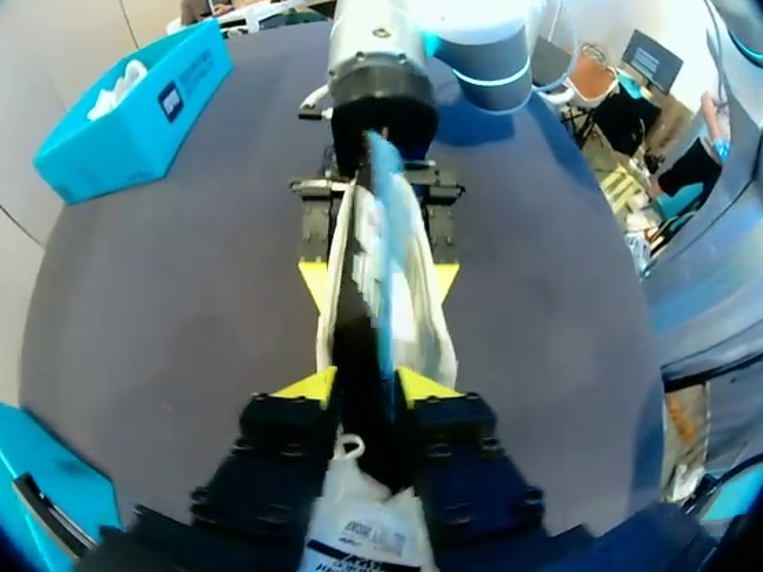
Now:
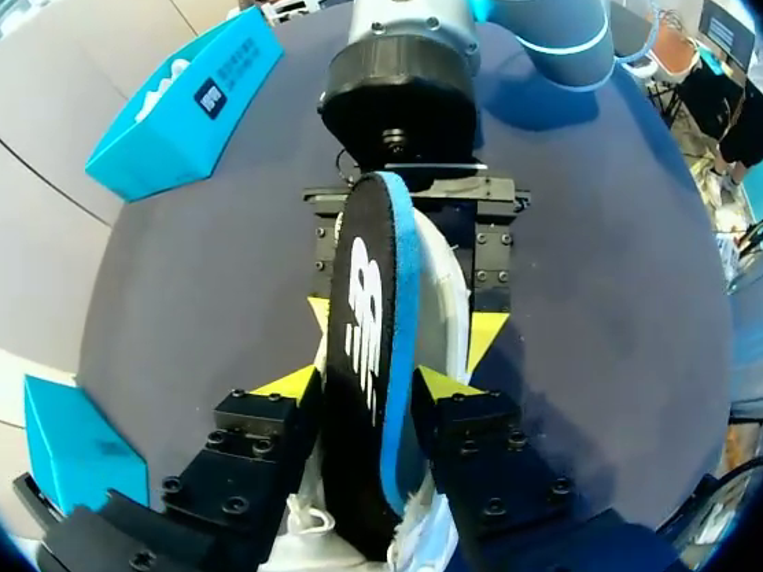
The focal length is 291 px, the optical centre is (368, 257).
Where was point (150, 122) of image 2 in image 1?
[119, 116]
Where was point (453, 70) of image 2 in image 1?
[426, 92]
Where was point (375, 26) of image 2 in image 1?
[358, 54]
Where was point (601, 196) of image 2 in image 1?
[517, 194]
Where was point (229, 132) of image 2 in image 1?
[183, 136]
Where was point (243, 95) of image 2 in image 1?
[197, 102]
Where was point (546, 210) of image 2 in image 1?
[473, 204]
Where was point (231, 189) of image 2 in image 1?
[188, 190]
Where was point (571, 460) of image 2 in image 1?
[528, 392]
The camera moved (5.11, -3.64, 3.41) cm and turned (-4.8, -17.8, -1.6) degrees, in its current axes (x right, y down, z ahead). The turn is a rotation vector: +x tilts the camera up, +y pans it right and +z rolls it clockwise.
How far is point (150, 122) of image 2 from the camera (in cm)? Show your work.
Same point in image 1: (119, 116)
Lens distortion: too large to triangulate
Depth by eye ≈ 25.3 cm
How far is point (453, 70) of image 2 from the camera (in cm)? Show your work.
Same point in image 1: (426, 92)
Lens distortion: too large to triangulate
Depth by eye ≈ 9.2 cm
